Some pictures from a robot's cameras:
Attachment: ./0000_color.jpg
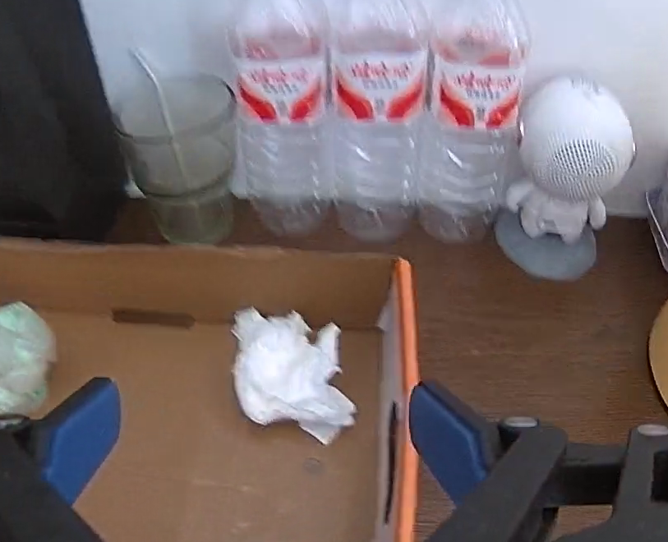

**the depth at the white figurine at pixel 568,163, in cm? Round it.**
Approx. 37 cm.

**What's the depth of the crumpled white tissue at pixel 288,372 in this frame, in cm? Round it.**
Approx. 34 cm.

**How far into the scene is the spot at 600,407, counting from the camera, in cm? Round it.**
Approx. 36 cm.

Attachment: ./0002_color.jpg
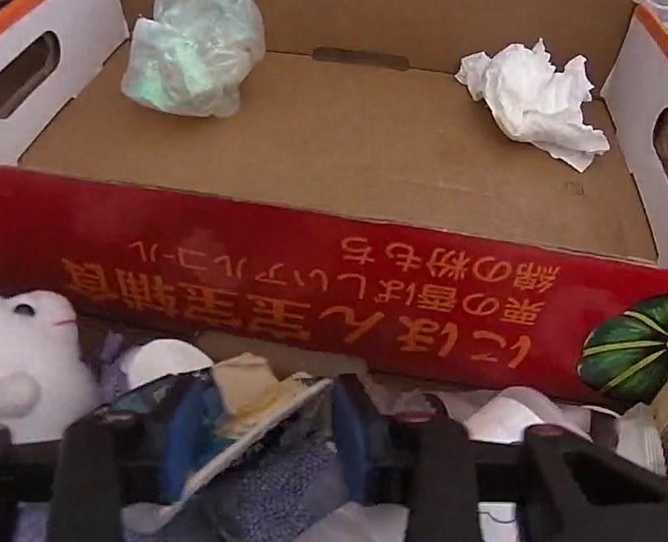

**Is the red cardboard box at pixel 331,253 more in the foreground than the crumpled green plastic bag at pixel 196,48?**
Yes.

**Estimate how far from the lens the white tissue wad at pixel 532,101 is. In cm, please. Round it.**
Approx. 29 cm.

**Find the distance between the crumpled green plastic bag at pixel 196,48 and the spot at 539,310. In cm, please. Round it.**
Approx. 20 cm.

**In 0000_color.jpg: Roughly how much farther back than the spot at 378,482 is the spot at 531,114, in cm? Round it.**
Approx. 5 cm.

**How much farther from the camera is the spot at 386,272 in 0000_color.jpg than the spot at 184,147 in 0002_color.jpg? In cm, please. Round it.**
7 cm.

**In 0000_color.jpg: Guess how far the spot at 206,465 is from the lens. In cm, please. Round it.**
Approx. 33 cm.

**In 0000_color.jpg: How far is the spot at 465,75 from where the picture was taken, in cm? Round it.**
Approx. 35 cm.

